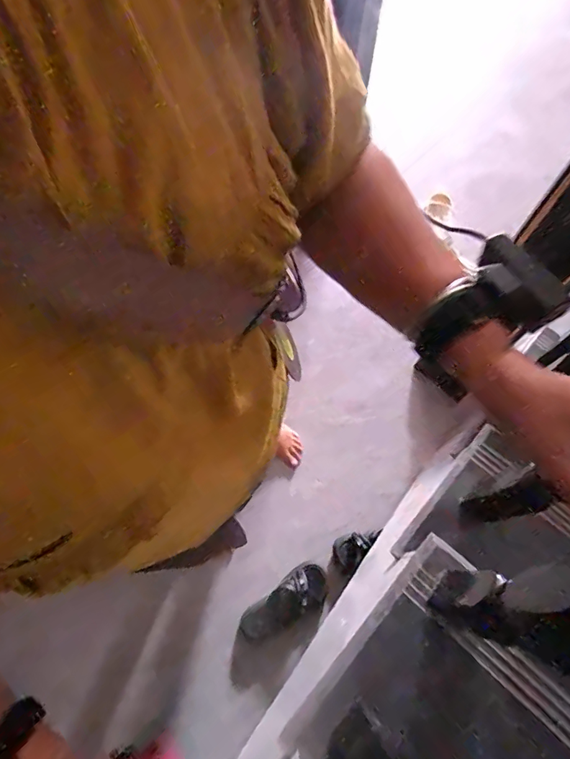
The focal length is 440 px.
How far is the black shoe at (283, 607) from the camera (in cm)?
106.5
